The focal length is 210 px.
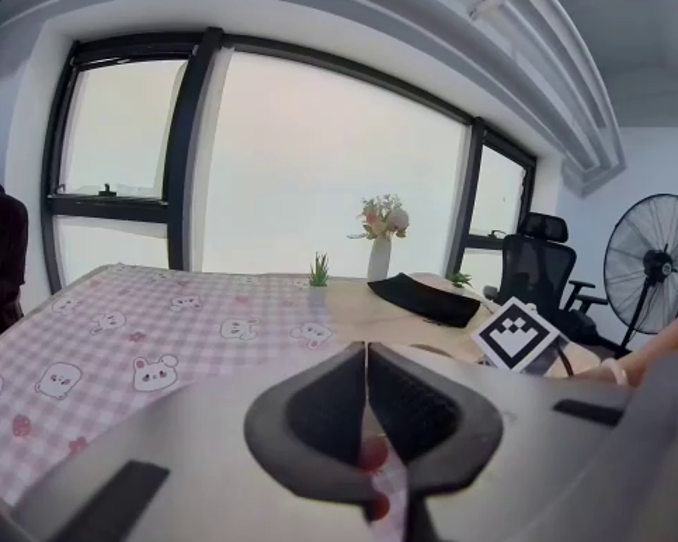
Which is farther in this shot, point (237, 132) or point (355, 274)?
point (355, 274)

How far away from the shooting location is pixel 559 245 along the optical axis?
975mm

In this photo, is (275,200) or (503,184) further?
(503,184)

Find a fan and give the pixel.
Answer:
(661, 263)

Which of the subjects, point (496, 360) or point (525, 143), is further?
point (525, 143)

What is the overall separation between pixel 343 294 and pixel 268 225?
2.035 ft

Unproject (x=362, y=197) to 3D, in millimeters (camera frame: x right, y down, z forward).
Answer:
(131, -417, 1144)

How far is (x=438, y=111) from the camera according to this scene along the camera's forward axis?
1034 mm

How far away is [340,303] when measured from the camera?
624mm

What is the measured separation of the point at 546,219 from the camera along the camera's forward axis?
1.00m

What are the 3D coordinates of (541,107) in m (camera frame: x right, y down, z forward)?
(1.472, -1.162, 0.849)

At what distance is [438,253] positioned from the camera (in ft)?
4.69

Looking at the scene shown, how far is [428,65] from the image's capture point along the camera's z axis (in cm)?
68.2

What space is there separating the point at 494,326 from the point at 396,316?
405mm

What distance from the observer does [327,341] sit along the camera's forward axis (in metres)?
0.46

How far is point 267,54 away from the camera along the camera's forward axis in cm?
72.6

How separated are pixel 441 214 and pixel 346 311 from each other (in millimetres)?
1127

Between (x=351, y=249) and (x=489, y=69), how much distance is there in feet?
4.54
